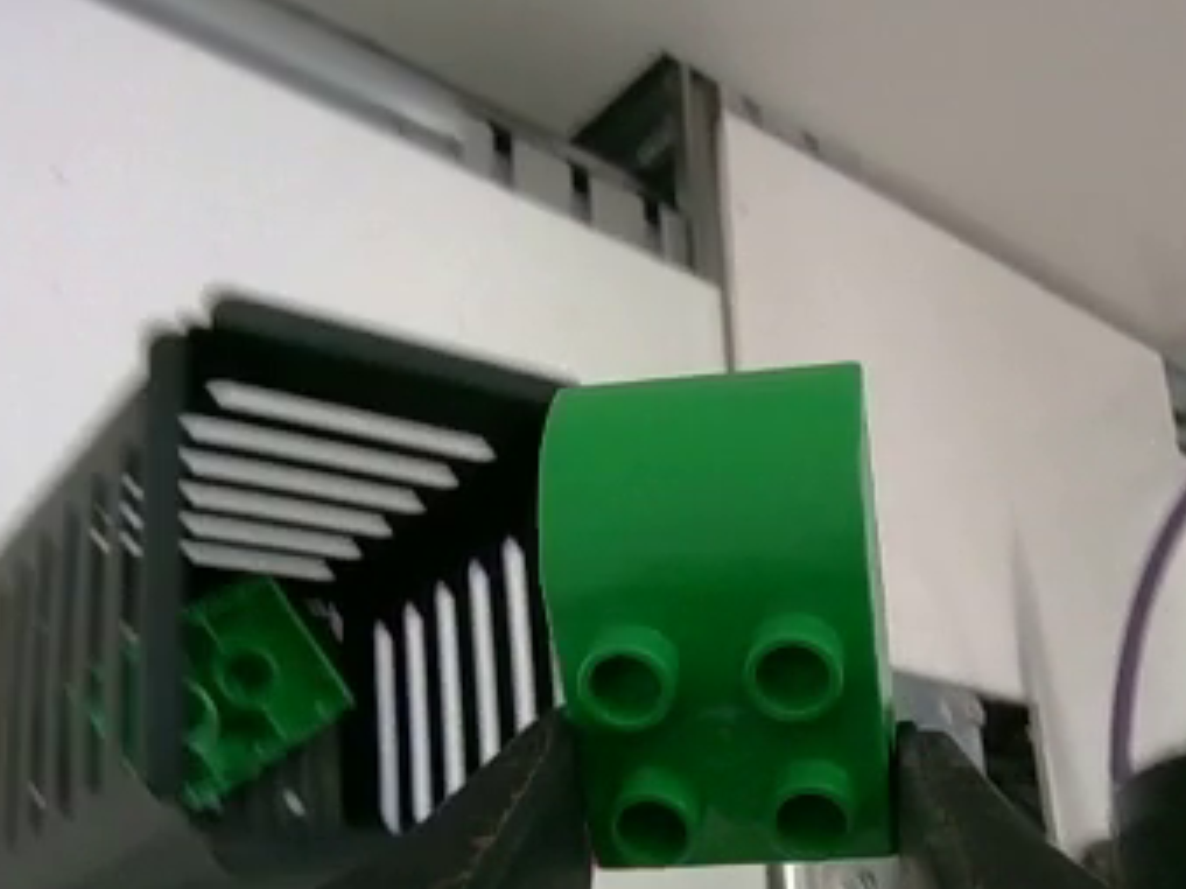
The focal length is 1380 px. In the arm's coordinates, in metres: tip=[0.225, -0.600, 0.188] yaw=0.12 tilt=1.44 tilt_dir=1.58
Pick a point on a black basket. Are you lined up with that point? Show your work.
Black basket: pixel (344, 463)
Going straight down, the gripper lands at: (741, 756)
Error right in the image ≈ -0.016 m
Error up in the image ≈ 0.085 m
Image right, in the arm's axes = (cos(yaw), sin(yaw)) = (cos(0.12), sin(0.12)) = (0.993, 0.120)
Image up, in the arm's axes = (-sin(yaw), cos(yaw)) = (-0.120, 0.993)
Move = error right * image right + error up * image up = -0.016 * (0.993, 0.120) + 0.085 * (-0.120, 0.993) = (-0.026, 0.082) m
Goal = tip + move = (0.225, -0.600) + (-0.026, 0.082) = (0.199, -0.518) m
Distance to move = sqrt((-0.026)^2 + 0.082^2) = 0.086 m
Lined up (within 0.02 m)? 0.086 >= 0.02, so no
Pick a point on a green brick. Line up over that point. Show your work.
Green brick: pixel (708, 512)
Going straight down, the gripper lands at: (741, 756)
Error right in the image ≈ -0.021 m
Error up in the image ≈ 0.013 m
Image right, in the arm's axes = (cos(yaw), sin(yaw)) = (cos(0.12), sin(0.12)) = (0.993, 0.120)
Image up, in the arm's axes = (-sin(yaw), cos(yaw)) = (-0.120, 0.993)
Move = error right * image right + error up * image up = -0.021 * (0.993, 0.120) + 0.013 * (-0.120, 0.993) = (-0.022, 0.010) m
Goal = tip + move = (0.225, -0.600) + (-0.022, 0.010) = (0.203, -0.590) m
Distance to move = sqrt((-0.022)^2 + 0.010^2) = 0.024 m
Already lined up (within 0.02 m)? 0.024 >= 0.02, so no
